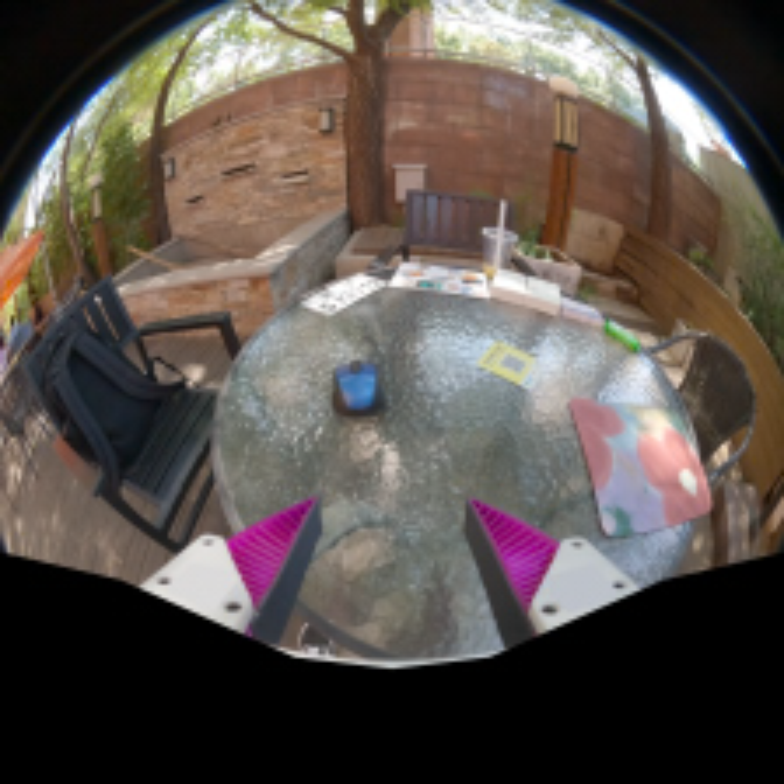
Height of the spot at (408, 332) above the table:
0.000 meters
